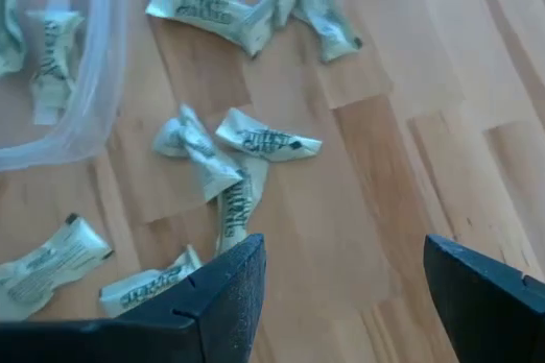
Hooking the pale green-and-white Stevia packet at (x=183, y=141) and towing it rightward across the picture would take it which way, away from the centre or toward the centre?
Answer:
toward the centre
In standard pixel coordinates, does the pale green-and-white Stevia packet at (x=183, y=141) have a larger x-coordinate than the pale green packet at (x=2, y=46)?
Answer:
yes
